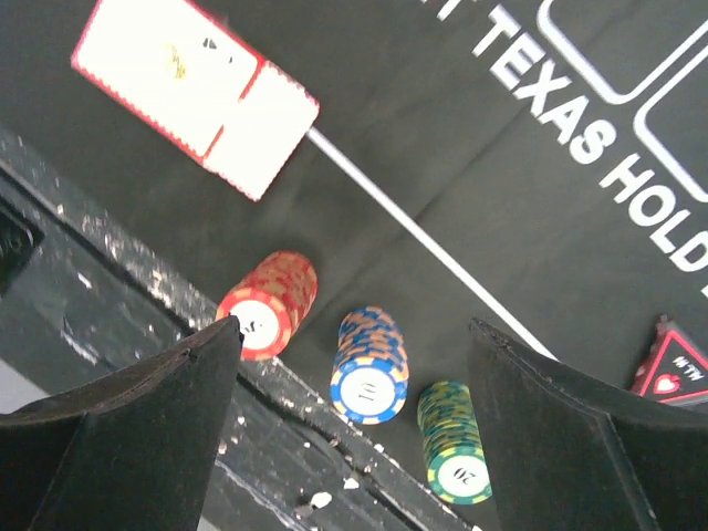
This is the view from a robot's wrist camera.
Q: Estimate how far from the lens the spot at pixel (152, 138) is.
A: 26.7 centimetres
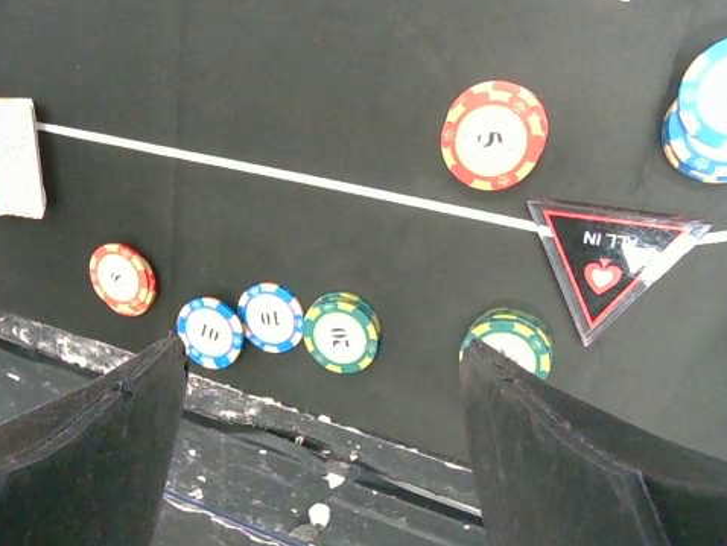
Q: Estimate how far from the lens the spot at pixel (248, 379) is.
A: 34.4 centimetres
